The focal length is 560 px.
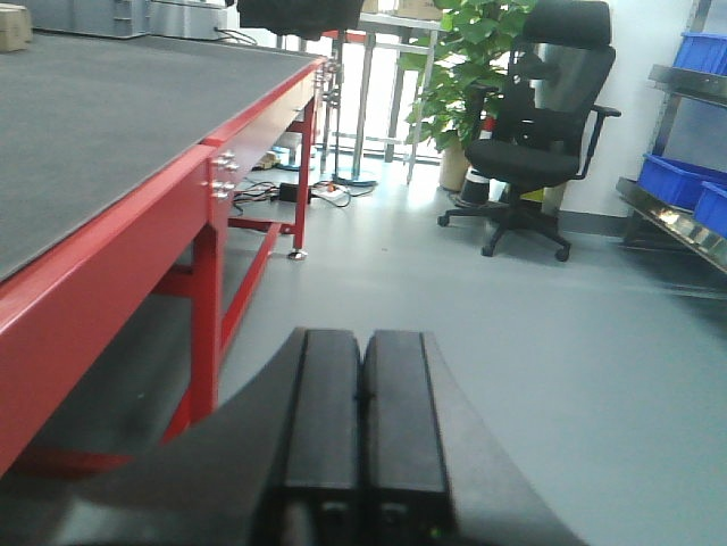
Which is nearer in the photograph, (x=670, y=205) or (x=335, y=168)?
(x=670, y=205)

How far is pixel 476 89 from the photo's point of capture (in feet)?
8.852

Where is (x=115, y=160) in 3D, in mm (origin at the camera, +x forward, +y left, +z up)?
(633, 266, 93)

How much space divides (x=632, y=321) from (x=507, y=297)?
0.466m

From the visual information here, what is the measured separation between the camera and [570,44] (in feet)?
9.115

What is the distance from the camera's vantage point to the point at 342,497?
0.075 meters

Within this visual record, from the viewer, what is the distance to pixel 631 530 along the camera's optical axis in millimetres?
1208

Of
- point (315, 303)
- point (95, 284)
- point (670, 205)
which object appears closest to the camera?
point (95, 284)

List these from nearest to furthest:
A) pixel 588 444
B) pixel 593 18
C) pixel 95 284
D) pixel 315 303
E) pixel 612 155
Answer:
pixel 95 284
pixel 588 444
pixel 315 303
pixel 593 18
pixel 612 155

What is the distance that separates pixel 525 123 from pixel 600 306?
43.31 inches

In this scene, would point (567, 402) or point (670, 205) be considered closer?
point (567, 402)

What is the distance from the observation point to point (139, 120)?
834mm

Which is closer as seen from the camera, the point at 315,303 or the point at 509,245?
the point at 315,303

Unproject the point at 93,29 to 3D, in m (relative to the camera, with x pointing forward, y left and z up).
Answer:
(1.524, 0.697, 0.580)

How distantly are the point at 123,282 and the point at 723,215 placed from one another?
2.275m

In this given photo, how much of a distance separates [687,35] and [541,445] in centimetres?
201.2

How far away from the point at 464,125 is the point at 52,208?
9.904 feet

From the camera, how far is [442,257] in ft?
8.357

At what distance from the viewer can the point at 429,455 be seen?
0.080 metres

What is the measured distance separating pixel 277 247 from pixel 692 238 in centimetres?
169.2

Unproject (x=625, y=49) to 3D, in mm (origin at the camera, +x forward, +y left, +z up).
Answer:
(2740, -1333, 942)

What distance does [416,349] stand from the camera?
4.30 inches

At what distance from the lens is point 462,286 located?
2286 millimetres
